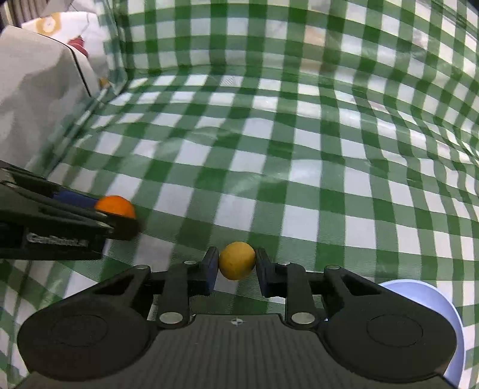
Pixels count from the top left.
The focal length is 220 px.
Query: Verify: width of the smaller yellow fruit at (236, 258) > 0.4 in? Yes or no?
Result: yes
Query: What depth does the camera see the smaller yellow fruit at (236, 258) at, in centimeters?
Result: 13.3
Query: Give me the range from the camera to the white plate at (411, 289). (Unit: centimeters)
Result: 13.5
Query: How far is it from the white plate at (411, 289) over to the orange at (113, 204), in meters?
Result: 0.258
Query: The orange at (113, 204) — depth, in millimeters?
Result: 160
